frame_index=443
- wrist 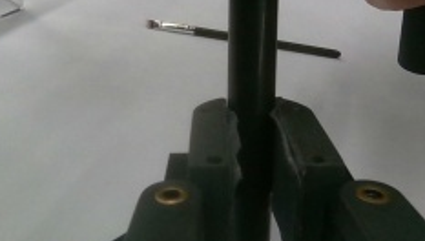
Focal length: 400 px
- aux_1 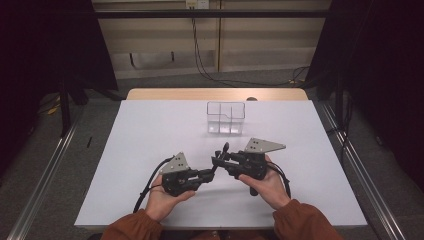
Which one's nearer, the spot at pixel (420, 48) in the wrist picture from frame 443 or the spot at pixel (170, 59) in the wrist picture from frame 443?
spot at pixel (420, 48) in the wrist picture from frame 443
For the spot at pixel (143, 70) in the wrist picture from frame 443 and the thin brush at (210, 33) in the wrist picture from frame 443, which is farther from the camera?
thin brush at (210, 33) in the wrist picture from frame 443
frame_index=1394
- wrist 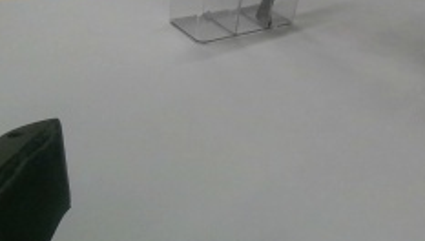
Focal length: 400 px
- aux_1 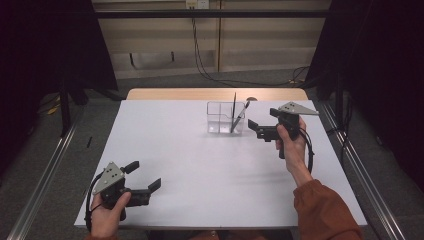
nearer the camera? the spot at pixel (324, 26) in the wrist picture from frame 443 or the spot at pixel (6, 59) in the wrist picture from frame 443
spot at pixel (6, 59) in the wrist picture from frame 443
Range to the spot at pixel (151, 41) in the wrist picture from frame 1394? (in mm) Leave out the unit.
357
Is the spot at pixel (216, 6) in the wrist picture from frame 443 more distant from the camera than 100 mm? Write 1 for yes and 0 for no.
1
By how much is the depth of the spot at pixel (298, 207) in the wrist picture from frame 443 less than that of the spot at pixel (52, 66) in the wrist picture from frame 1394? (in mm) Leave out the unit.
231
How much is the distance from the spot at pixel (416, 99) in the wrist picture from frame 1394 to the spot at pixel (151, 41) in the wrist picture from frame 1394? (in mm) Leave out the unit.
233
